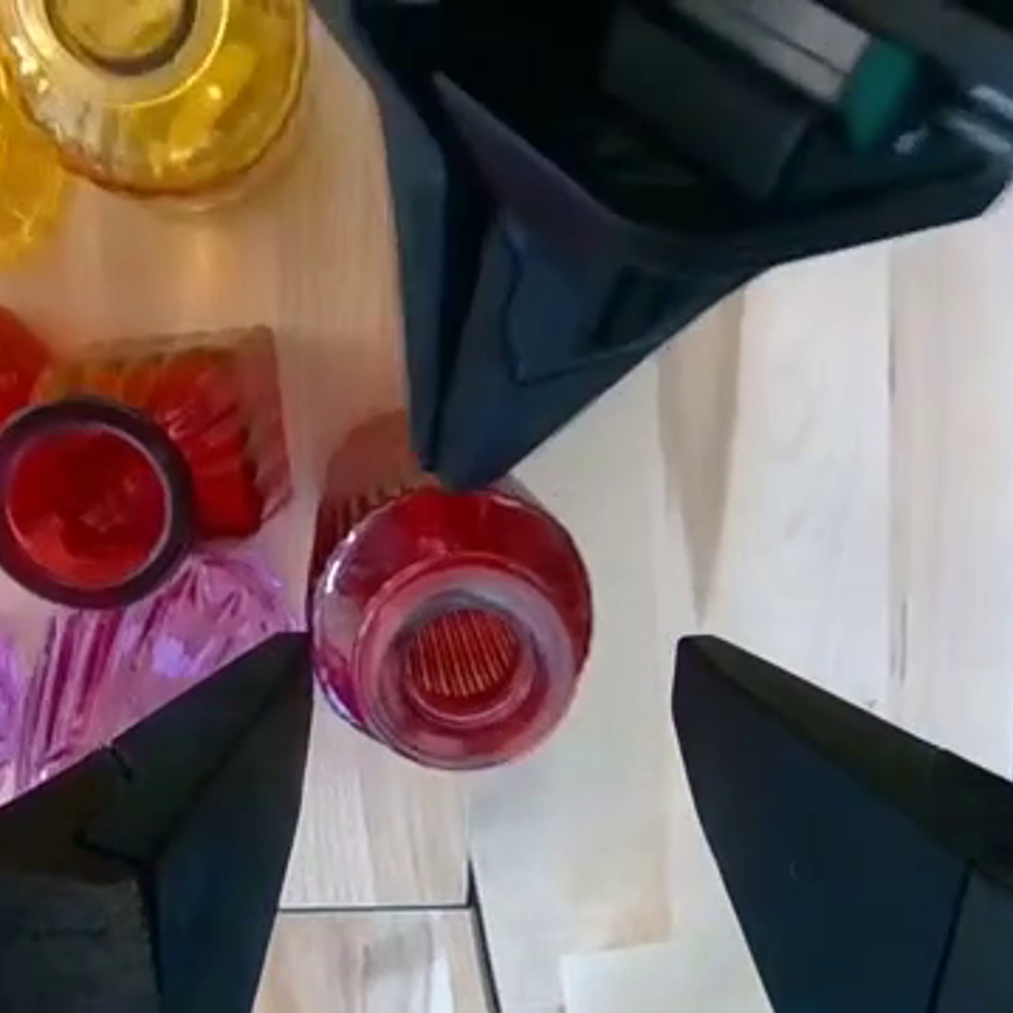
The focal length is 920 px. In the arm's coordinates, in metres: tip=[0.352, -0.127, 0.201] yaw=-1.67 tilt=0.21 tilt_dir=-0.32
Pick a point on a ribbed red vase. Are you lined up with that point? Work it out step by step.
Ribbed red vase: at (452, 627)
Where the gripper would land: (474, 597)
Error right in the picture ≈ -0.003 m
Error up in the picture ≈ -0.005 m
Picture right, in the arm's axes = (cos(yaw), sin(yaw)) = (cos(-1.67), sin(-1.67)) = (-0.099, -0.995)
Picture up, in the arm's axes = (-sin(yaw), cos(yaw)) = (0.995, -0.099)
Move = error right * picture right + error up * picture up = -0.003 * (-0.099, -0.995) + (-0.005) * (0.995, -0.099) = (-0.005, 0.003) m
Goal = tip + move = (0.352, -0.127) + (-0.005, 0.003) = (0.347, -0.124) m
Length of the move = sqrt((-0.005)^2 + 0.003^2) = 0.006 m
Lined up (within 0.02 m)? 0.006 < 0.02, so yes
